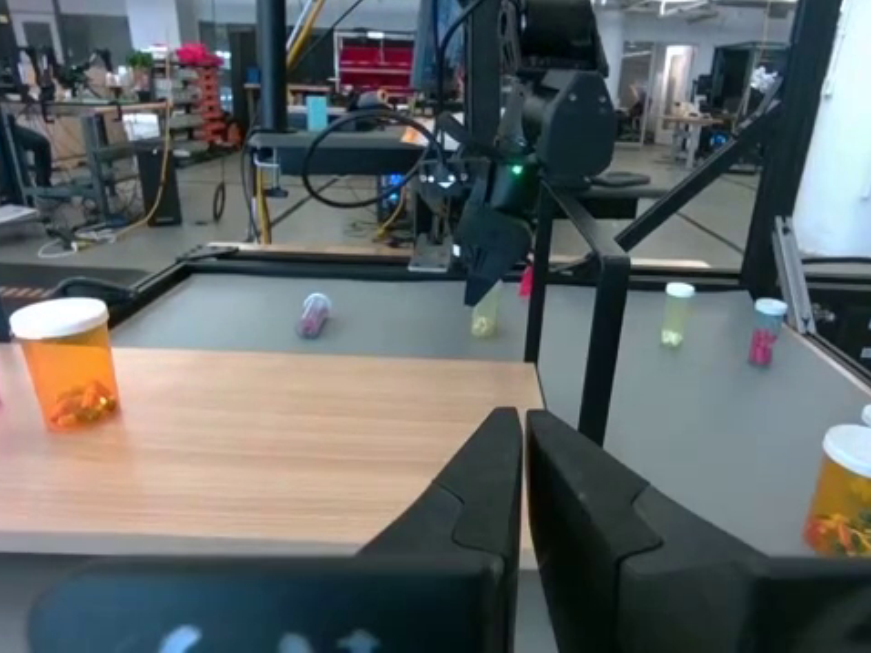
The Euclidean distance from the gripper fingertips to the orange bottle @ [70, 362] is 0.331 m.
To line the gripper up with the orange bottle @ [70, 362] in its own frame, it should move 0.241 m to the left and 0.077 m down.
